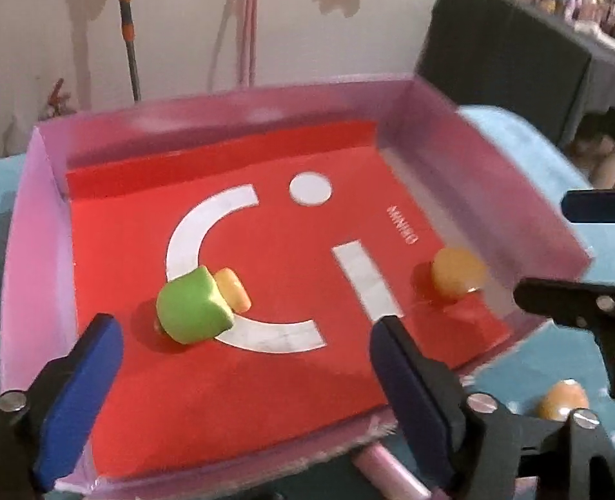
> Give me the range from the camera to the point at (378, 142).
It's roughly 36.0 cm from the lens.
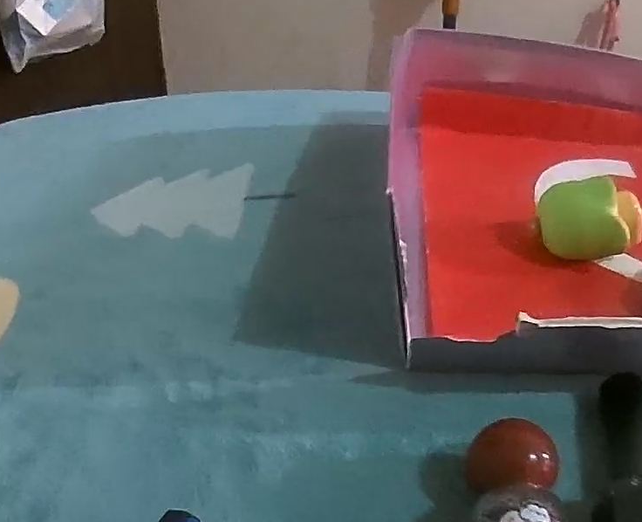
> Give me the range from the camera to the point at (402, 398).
It's roughly 17.1 cm from the lens.
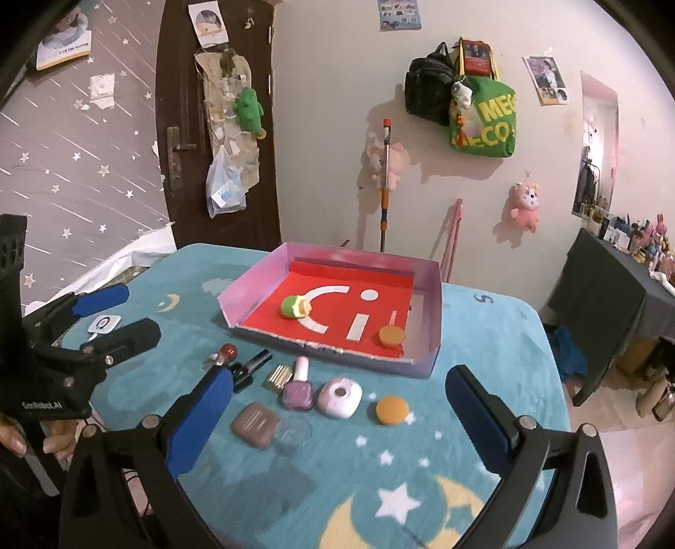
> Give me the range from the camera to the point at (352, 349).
It's roughly 36.8 cm from the lens.
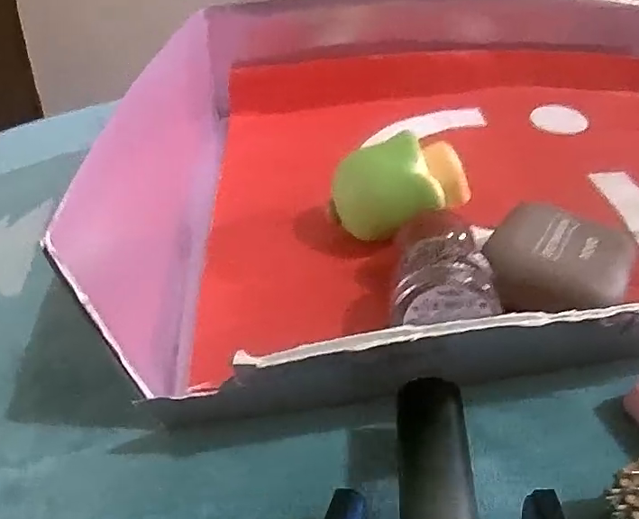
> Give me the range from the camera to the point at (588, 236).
It's roughly 17.0 cm from the lens.
